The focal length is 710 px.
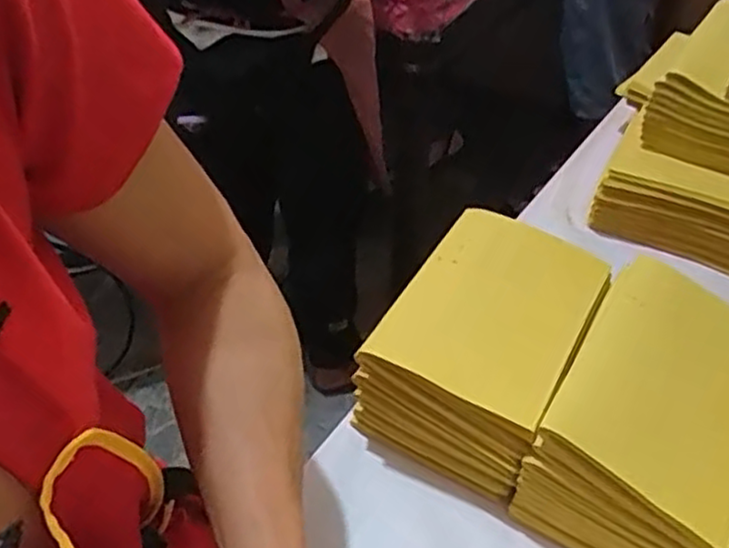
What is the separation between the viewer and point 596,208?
64.4cm

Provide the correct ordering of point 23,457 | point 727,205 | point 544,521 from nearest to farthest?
point 23,457 < point 544,521 < point 727,205

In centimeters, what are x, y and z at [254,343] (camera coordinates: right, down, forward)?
(-5.5, 3.5, 35.4)

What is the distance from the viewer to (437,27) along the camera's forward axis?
1.27 m

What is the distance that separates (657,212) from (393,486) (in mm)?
336

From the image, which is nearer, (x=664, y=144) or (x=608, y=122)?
(x=664, y=144)

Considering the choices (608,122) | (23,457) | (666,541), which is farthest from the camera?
(608,122)

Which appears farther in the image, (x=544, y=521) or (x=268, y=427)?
(x=544, y=521)

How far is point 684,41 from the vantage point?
723mm

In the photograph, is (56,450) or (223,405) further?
(223,405)

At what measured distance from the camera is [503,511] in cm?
46.1

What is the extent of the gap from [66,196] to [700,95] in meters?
0.51

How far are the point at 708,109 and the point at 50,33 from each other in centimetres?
51.8

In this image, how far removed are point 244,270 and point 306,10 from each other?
2.337 ft

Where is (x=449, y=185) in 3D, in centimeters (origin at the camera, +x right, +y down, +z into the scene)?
(23.9, -24.9, 199.9)

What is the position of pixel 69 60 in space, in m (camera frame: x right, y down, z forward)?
(-0.103, -0.074, 0.248)

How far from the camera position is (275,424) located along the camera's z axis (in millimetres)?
347

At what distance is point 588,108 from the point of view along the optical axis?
1.79 metres

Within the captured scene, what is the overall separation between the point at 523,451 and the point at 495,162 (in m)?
1.60

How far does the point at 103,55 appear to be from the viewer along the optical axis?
0.26m

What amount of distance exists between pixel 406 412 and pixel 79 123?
0.27 m

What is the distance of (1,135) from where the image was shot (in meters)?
0.23

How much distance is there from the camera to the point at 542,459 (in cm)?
40.4
